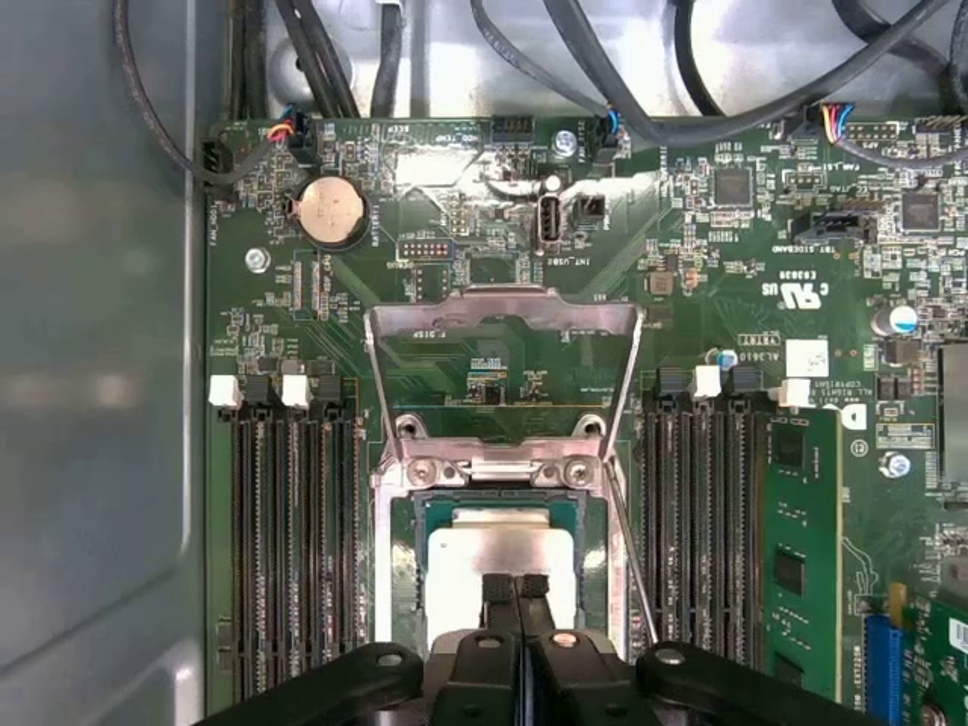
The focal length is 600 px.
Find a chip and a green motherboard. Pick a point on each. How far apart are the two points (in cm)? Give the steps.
Chip: pixel (918, 204), depth: about 18.2 cm
Green motherboard: pixel (788, 279), depth: about 18.3 cm
Offset in the image plane: about 4.6 cm
Depth offset = 18.3 - 18.2 = 0.1 cm
Distance = sqrt(offset in the image plane^2 + depth offset^2) = sqrt(4.6^2 + 0.1^2) = 4.6 cm
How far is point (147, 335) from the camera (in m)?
0.158
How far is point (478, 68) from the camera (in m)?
0.199
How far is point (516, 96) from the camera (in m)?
0.198
